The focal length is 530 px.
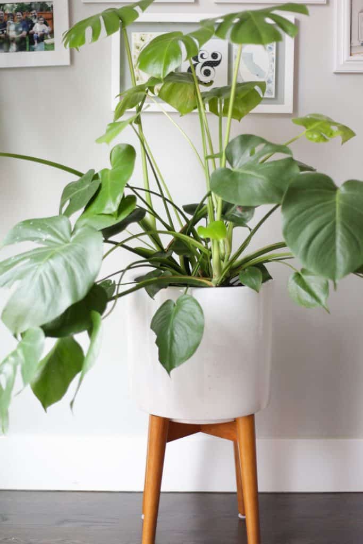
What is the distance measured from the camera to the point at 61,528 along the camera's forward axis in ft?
4.20

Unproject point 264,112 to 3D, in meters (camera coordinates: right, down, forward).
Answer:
(0.22, -0.43, 1.41)

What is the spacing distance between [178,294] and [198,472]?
2.24 feet

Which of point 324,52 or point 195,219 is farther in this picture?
point 324,52

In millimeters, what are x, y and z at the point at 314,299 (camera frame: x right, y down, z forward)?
(231, 48, 915)

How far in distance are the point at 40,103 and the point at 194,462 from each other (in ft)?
3.53

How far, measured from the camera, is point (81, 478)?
1.49m

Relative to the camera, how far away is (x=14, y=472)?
58.7 inches

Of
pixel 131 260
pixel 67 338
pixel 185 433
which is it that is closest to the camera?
pixel 67 338

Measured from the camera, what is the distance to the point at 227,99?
119 centimetres

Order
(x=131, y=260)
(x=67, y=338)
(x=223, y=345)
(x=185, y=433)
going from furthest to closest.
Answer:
1. (x=131, y=260)
2. (x=185, y=433)
3. (x=223, y=345)
4. (x=67, y=338)

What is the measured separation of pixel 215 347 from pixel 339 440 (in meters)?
0.67

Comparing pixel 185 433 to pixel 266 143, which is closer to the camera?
pixel 266 143

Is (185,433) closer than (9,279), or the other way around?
(9,279)

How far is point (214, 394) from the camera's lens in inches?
40.8

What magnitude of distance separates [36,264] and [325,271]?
1.39ft

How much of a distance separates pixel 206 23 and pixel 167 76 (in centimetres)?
22

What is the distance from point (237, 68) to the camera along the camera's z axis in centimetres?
97

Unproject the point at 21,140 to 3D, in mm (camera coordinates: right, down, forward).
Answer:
(-442, -363, 1459)

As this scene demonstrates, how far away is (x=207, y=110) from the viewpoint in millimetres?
1415

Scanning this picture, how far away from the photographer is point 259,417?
1481 millimetres

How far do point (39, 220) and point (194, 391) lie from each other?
441 mm

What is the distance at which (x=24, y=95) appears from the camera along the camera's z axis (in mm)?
1446
